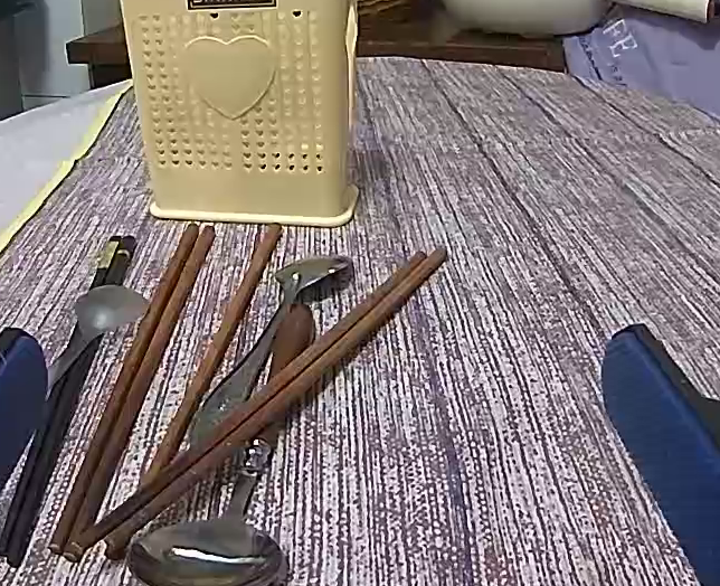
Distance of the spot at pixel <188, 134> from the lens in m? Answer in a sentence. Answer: I'd estimate 0.406 m.
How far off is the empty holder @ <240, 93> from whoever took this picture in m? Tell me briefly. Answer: 0.385 m from the camera.
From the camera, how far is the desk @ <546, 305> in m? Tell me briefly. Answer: 0.338 m, roughly.
